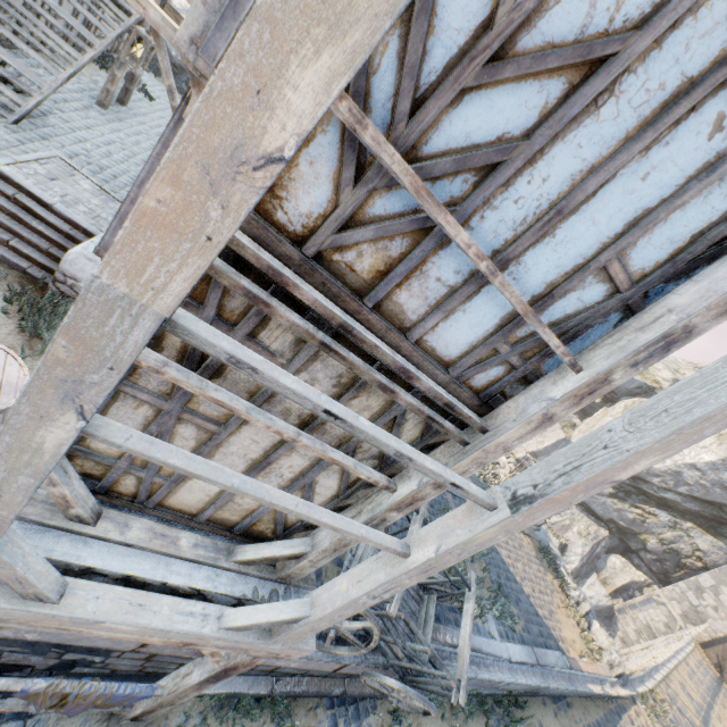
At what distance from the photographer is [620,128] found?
200 cm

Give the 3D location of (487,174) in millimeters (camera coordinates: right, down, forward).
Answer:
(708, -1076, 2068)

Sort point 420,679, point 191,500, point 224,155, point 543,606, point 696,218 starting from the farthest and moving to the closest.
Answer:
point 543,606 → point 420,679 → point 191,500 → point 696,218 → point 224,155

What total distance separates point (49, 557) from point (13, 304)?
386 cm

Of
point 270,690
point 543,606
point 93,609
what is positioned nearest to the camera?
point 93,609

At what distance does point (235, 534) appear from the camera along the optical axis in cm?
405

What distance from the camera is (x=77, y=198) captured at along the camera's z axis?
619 cm

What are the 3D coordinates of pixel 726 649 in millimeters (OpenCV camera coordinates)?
(21810, 17168, 21844)

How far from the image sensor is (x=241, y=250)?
189cm

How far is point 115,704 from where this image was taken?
4.48 metres

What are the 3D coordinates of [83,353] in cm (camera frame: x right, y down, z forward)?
(-106, -4, 138)

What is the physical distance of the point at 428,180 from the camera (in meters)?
2.05

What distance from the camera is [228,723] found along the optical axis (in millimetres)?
5609

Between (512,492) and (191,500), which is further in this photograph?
(191,500)

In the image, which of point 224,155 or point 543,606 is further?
point 543,606

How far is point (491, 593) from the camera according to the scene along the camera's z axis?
9203mm

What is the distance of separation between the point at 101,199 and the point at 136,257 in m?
7.29

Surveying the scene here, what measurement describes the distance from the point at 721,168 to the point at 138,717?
26.9ft

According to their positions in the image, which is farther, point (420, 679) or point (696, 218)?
point (420, 679)

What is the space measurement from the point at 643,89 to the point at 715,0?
1.26 ft

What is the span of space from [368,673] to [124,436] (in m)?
5.66

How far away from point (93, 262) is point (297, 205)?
475 cm

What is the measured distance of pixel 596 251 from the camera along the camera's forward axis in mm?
2449
